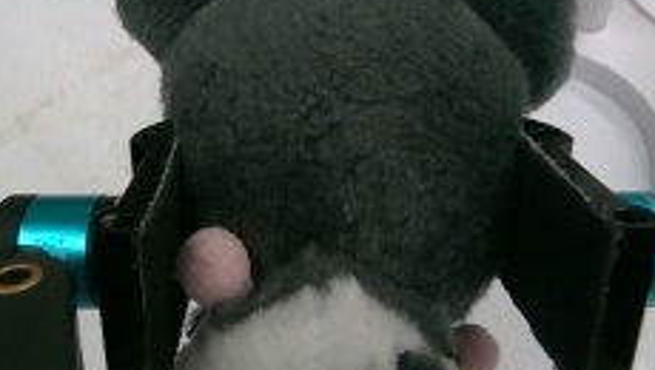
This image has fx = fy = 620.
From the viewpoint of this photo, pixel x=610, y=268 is 2.9 in away.
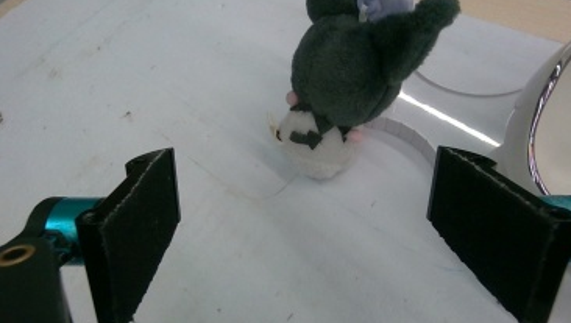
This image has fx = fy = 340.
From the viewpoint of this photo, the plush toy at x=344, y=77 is 6.8 in away.
